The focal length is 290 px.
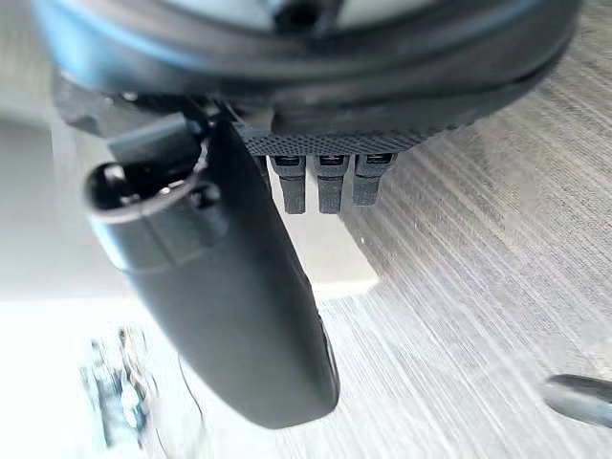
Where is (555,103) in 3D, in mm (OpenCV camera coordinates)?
(441, -238, 509)

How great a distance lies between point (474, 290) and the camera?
1.926 feet

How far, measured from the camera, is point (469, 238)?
23.39 inches

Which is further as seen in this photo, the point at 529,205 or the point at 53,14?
the point at 529,205

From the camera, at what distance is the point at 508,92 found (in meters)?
0.056

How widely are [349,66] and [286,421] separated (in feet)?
0.268

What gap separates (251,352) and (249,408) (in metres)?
0.020

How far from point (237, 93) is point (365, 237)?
0.727 meters

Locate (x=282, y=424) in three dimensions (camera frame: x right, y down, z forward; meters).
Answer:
(-0.007, 0.049, 0.075)

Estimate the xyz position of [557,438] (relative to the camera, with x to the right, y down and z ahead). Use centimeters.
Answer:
(43.4, 35.5, 48.9)

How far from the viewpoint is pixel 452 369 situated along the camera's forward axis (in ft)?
2.014

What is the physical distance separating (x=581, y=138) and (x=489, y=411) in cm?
53.3

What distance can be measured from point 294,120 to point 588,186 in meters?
0.633

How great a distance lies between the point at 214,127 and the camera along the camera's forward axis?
53 millimetres

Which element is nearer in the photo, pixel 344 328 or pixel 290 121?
pixel 290 121

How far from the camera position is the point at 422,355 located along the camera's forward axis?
659 mm

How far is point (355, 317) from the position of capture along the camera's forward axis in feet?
2.566

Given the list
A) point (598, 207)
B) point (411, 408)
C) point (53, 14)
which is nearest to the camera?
point (53, 14)

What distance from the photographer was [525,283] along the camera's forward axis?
53.1 cm

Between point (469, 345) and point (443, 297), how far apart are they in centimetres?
10.5

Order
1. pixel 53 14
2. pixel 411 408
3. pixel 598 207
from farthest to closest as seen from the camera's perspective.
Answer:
1. pixel 411 408
2. pixel 598 207
3. pixel 53 14

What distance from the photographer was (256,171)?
60 mm

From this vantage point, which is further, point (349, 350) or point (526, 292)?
point (349, 350)
